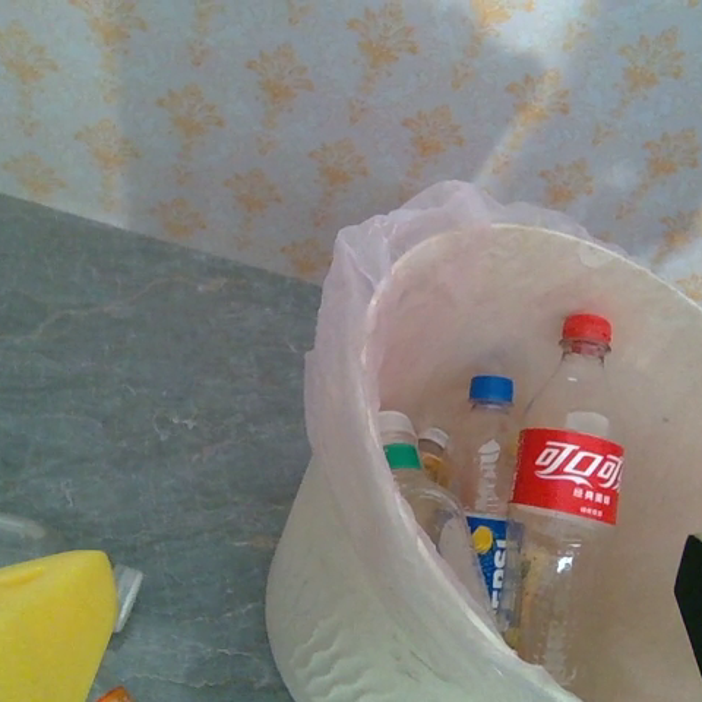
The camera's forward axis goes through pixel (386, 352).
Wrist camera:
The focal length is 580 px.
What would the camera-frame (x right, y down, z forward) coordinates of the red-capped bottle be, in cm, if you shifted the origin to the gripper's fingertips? [10.3, 2.3, 23.0]
